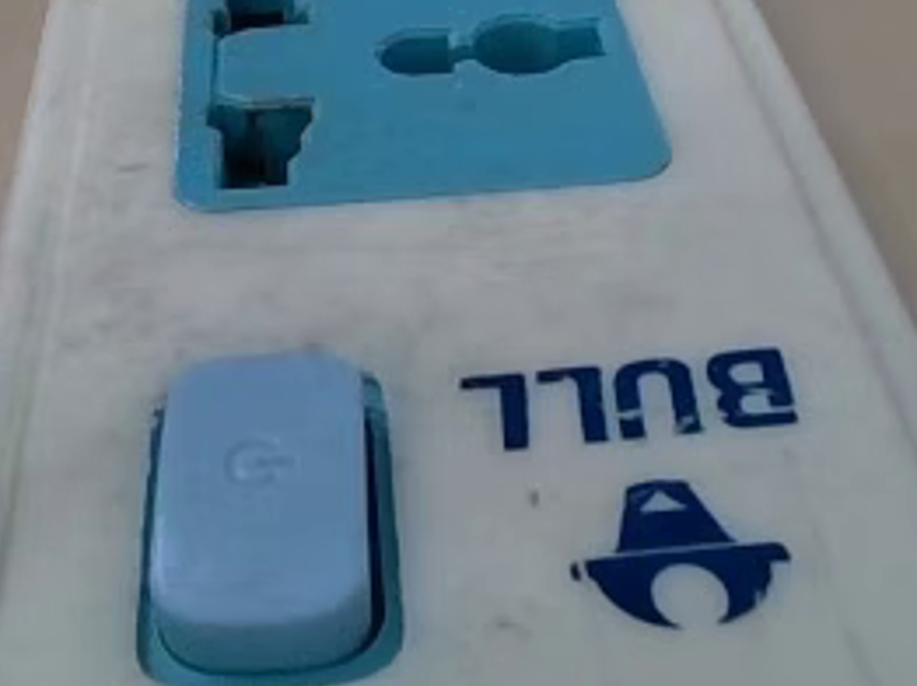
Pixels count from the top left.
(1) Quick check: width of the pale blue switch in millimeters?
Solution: Width-wise, the pale blue switch comes in at 11 mm.
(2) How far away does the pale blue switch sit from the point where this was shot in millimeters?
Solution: In this image, the depth of the pale blue switch is roughly 68 mm.
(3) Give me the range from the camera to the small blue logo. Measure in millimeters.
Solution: From where the picture was taken, the small blue logo is about 69 mm away.
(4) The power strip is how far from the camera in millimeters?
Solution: Relative to the camera, the power strip sits at a depth of 68 mm.
